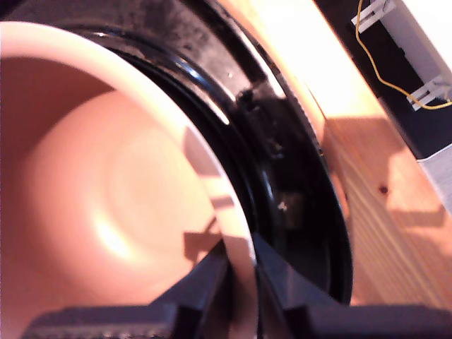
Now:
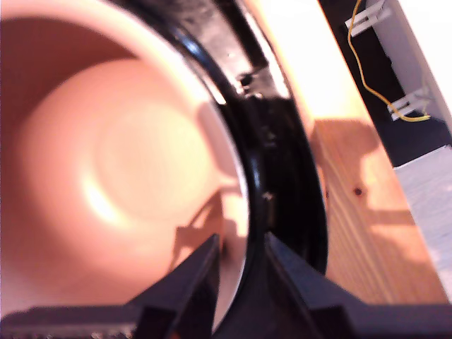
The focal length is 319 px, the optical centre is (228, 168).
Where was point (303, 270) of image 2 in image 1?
on the gripper
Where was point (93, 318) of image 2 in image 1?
on the gripper
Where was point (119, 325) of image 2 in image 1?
on the gripper
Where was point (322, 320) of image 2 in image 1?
on the gripper
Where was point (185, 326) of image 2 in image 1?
on the gripper
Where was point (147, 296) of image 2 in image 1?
on the gripper
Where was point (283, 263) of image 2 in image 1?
on the gripper
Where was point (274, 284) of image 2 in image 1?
on the gripper
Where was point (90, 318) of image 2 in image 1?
on the gripper
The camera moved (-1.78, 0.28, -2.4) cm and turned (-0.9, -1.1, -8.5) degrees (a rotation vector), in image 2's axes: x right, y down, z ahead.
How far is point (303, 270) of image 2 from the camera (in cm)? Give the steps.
Same point in image 1: it moves with the camera, so can't triangulate
Estimated depth ≈ 9.6 cm
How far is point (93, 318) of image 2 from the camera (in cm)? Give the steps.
Same point in image 1: it moves with the camera, so can't triangulate
Estimated depth ≈ 5.7 cm
